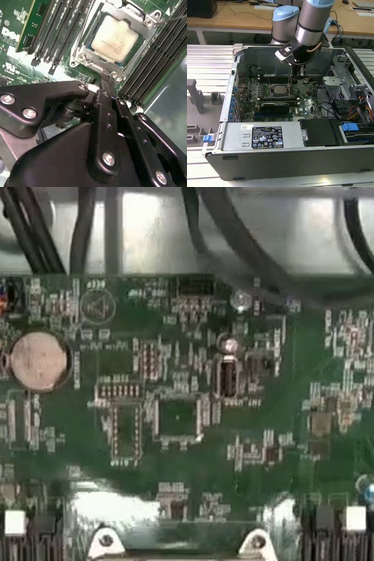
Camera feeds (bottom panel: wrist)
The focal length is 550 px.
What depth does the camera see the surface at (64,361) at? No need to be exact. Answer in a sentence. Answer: Along the camera's viewing axis, the surface at (64,361) is 0.19 meters out.
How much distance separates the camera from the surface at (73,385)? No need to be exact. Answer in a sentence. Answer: Along the camera's viewing axis, the surface at (73,385) is 0.19 meters out.
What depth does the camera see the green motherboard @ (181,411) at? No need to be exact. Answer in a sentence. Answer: Along the camera's viewing axis, the green motherboard @ (181,411) is 0.20 meters out.
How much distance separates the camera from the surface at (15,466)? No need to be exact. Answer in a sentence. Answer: The surface at (15,466) appears at a camera distance of 0.20 meters.
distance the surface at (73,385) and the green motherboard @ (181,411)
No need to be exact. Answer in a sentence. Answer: The 3D distance between the surface at (73,385) and the green motherboard @ (181,411) comes to 0.04 meters.
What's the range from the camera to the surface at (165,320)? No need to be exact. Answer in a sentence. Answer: The surface at (165,320) has a depth from the camera of 0.19 meters.
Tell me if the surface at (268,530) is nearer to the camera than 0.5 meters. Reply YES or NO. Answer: YES
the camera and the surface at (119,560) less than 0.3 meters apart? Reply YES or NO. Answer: YES
